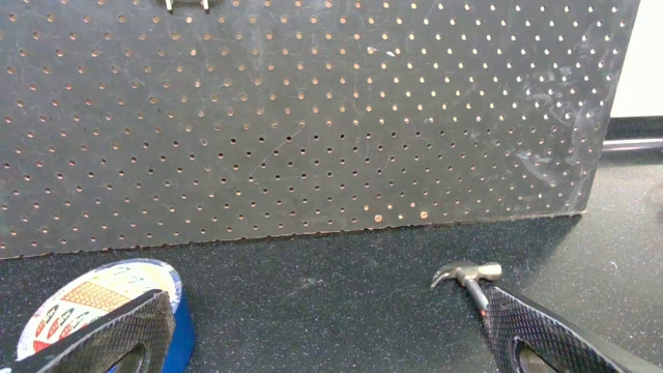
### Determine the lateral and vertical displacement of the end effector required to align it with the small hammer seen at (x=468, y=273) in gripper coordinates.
11.9 centimeters right / 13.2 centimeters down

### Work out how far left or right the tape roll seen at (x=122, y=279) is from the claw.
15.3 centimeters left

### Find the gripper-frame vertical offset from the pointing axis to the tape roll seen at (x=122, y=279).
10.1 centimeters down

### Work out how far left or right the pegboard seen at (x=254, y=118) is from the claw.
7.3 centimeters left

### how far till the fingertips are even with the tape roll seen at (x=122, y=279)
11.0 centimeters

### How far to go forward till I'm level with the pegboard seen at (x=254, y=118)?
22.7 centimeters

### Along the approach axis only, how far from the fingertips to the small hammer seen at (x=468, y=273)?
15.6 centimeters

